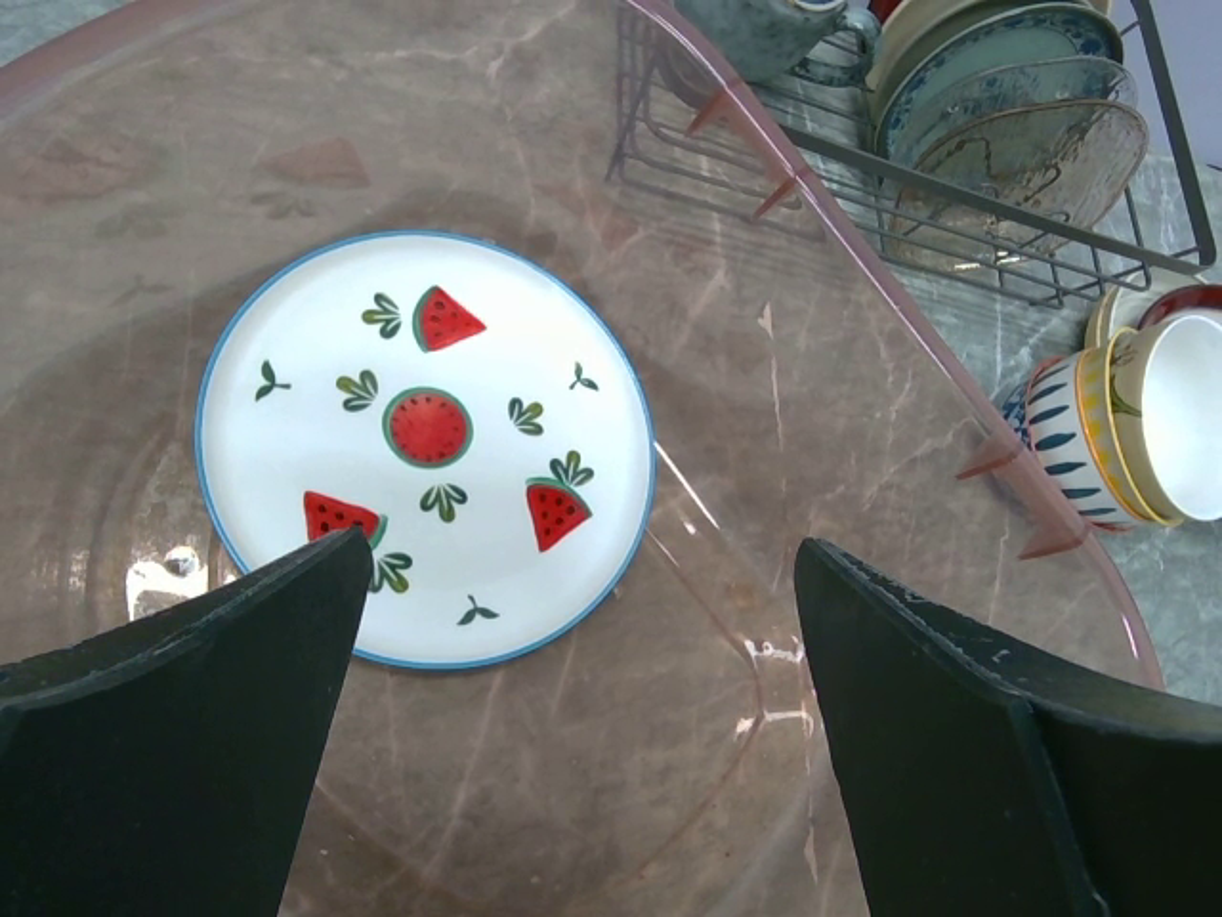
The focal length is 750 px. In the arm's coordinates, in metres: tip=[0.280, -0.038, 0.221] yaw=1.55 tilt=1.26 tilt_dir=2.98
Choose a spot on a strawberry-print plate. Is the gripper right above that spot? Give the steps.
Strawberry-print plate: at (413, 390)
Going straight down, the gripper lands at: (414, 646)
Gap right in the picture ≈ -0.013 m
Gap up in the picture ≈ 0.118 m
Picture right, in the arm's axes = (cos(yaw), sin(yaw)) = (cos(1.55), sin(1.55)) = (0.021, 1.000)
Picture up, in the arm's axes = (-sin(yaw), cos(yaw)) = (-1.000, 0.021)
Move = gap right * picture right + gap up * picture up = -0.013 * (0.021, 1.000) + 0.118 * (-1.000, 0.021) = (-0.118, -0.011) m
Target = tip + move = (0.280, -0.038) + (-0.118, -0.011) = (0.162, -0.049) m
Distance to move = sqrt((-0.118)^2 + (-0.011)^2) = 0.119 m
Lined up (within 0.02 m)? 0.119 >= 0.02, so no
